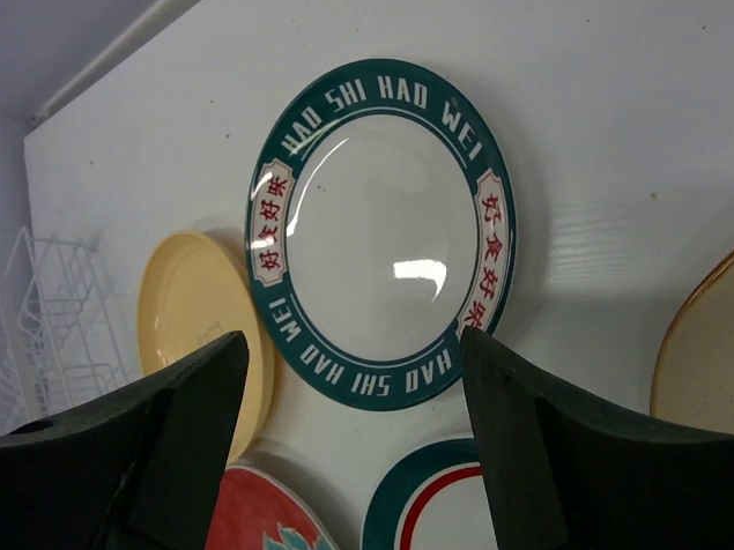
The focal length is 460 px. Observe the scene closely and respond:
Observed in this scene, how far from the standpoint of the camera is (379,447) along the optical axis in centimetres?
28.7

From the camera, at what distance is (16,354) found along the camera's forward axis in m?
0.72

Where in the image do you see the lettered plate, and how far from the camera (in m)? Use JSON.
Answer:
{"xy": [379, 235], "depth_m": 0.277}

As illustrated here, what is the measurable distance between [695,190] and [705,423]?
3.46 inches

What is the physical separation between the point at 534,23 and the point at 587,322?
140 millimetres

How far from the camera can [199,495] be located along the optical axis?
0.10 m

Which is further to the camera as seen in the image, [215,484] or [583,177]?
[583,177]

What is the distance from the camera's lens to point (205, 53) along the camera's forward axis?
39.1 cm

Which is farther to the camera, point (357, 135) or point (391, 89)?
point (357, 135)

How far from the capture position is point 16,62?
0.57 metres

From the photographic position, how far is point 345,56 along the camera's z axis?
0.29 meters

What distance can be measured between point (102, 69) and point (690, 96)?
0.61 m

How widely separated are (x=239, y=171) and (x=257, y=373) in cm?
16.0

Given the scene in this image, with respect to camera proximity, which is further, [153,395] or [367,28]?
[367,28]

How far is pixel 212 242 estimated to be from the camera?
1.159 feet

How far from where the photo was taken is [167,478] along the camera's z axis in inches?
3.53

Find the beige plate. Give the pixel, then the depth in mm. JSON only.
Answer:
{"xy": [697, 357], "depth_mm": 164}

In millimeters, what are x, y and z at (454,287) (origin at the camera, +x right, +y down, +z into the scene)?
(47, 7, 245)

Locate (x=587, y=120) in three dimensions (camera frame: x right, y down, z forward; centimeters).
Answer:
(9.6, -6.7, 19.8)
